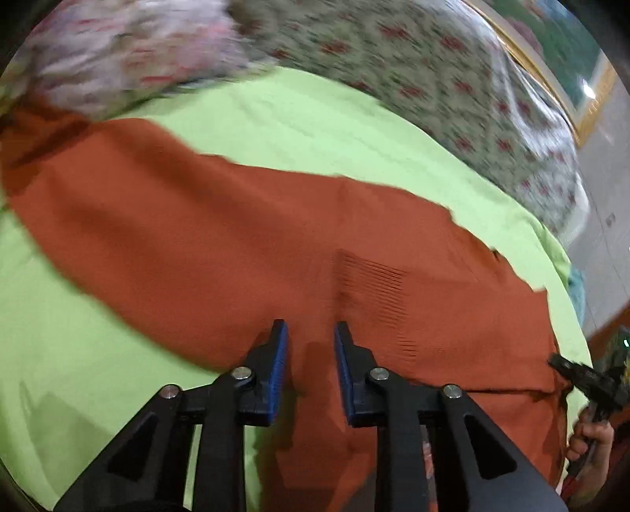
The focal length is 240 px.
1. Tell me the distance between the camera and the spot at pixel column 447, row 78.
32.0 cm.
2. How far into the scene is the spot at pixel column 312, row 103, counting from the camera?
33.1 cm.
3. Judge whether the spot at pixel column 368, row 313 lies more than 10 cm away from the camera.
Yes.
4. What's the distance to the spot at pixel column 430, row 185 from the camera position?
36.1 cm.
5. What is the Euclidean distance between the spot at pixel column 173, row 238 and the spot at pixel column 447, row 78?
53.7 cm.
